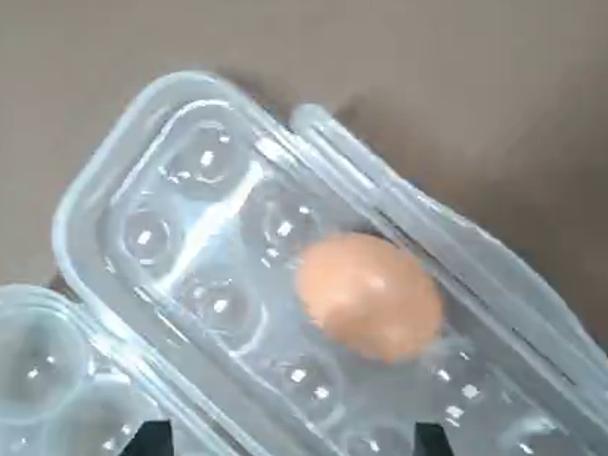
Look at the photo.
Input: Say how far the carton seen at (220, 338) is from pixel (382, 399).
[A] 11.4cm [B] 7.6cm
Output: B
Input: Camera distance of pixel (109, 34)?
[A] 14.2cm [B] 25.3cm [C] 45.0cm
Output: B
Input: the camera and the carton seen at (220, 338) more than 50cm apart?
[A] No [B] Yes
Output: A
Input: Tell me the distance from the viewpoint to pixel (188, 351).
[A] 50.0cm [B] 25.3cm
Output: B
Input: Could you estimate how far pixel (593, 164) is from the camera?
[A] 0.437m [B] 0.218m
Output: B
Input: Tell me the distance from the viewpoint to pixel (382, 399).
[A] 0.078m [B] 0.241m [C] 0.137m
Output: B
